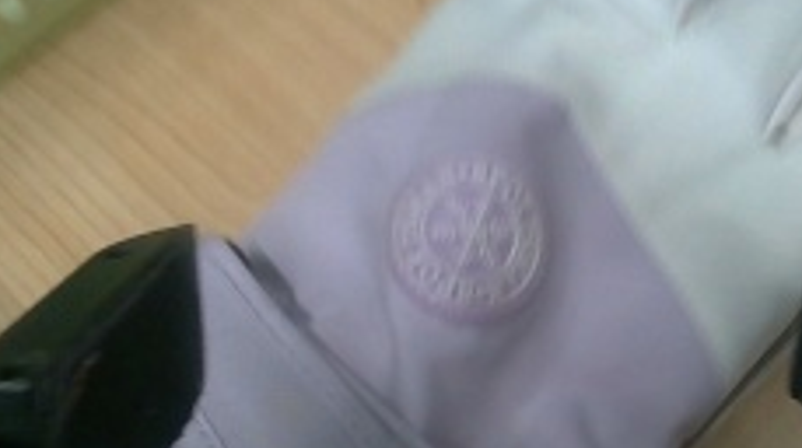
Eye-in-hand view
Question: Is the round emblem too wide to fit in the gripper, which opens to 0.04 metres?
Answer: nope

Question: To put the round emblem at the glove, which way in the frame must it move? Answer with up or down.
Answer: down

